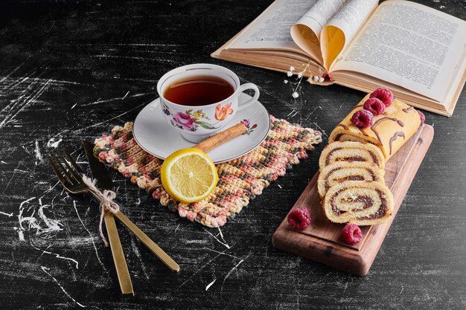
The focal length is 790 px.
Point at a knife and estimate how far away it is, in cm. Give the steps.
Location: (111, 223)
Opposite edges: (90, 143), (129, 294)
Apparent size = √((129 - 90)² + (294 - 143)²) = 156 px
Real size ≈ 15.4 cm
Distance = focal length × real size / apparent size = 790 × 15.4 / 156 = 78.0 cm
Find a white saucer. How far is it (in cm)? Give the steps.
Location: (173, 139)
Opposite edges: (132, 133), (268, 131)
Apparent size = √((268 - 132)² + (133 - 131)²) = 136 px
Real size ≈ 14.9 cm
Distance = focal length × real size / apparent size = 790 × 14.9 / 136 = 86.6 cm
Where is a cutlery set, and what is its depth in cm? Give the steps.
Location: (104, 183)
Opposite edges: (64, 151), (174, 271)
Apparent size = √((174 - 64)² + (271 - 151)²) = 163 px
Real size ≈ 17.3 cm
Distance = focal length × real size / apparent size = 790 × 17.3 / 163 = 83.8 cm
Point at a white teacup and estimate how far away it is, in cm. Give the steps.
Location: (206, 113)
Opposite edges: (161, 110), (258, 92)
Apparent size = √((258 - 161)² + (110 - 92)²) = 99 px
Real size ≈ 10.6 cm
Distance = focal length × real size / apparent size = 790 × 10.6 / 99 = 84.6 cm
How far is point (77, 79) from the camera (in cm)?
103.4
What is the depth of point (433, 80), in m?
0.961
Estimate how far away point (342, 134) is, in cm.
84.4
